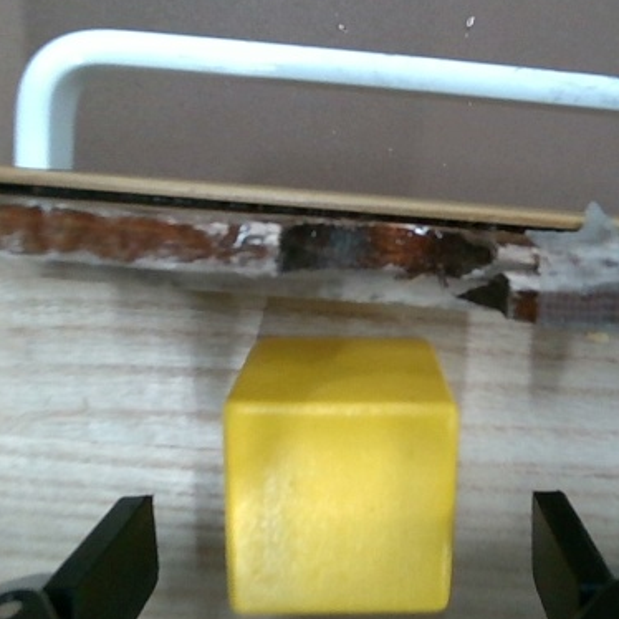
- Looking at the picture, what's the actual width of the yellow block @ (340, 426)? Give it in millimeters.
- 47 mm
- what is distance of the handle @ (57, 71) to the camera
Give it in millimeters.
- 132 mm
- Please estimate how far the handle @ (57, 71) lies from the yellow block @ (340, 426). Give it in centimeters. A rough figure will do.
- 9 cm
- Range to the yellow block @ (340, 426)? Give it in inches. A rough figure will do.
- 5 in
